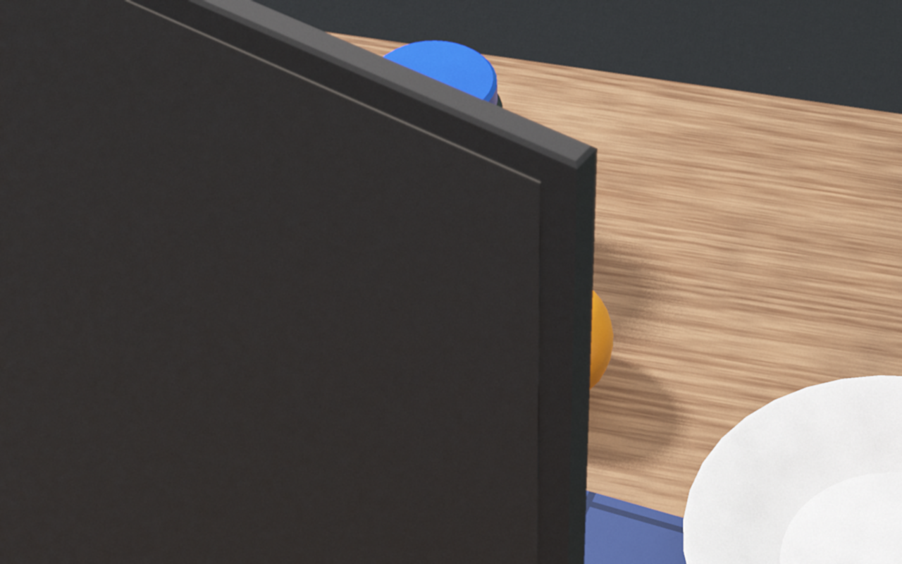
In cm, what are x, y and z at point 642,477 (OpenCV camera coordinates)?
(8.8, 9.0, 101.4)

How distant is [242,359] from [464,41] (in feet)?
6.549

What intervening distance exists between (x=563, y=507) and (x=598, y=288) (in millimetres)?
570

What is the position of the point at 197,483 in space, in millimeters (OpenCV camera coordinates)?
(-74, 59, 643)

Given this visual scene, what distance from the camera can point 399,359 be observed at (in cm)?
54.2

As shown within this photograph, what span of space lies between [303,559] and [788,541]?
0.399 metres

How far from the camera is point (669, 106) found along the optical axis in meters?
1.207

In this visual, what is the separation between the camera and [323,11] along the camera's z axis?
2.606 m

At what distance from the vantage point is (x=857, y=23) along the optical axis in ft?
8.420

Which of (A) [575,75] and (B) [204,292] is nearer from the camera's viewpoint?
(B) [204,292]

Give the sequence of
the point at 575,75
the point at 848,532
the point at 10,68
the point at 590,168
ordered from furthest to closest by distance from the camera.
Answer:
the point at 575,75 > the point at 848,532 > the point at 10,68 > the point at 590,168

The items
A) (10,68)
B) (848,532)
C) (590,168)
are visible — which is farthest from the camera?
(848,532)

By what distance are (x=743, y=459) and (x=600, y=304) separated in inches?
3.87

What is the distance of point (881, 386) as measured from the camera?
1022 millimetres

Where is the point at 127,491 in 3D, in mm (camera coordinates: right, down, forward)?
(-99, 64, 673)

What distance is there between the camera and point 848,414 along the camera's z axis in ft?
3.337

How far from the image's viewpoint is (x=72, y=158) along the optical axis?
1.895 ft

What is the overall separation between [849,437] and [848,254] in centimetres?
13.7

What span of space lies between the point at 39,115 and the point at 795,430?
523 millimetres

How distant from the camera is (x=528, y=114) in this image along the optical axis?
1205mm

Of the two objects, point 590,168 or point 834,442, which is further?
point 834,442

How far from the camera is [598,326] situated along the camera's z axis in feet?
3.337
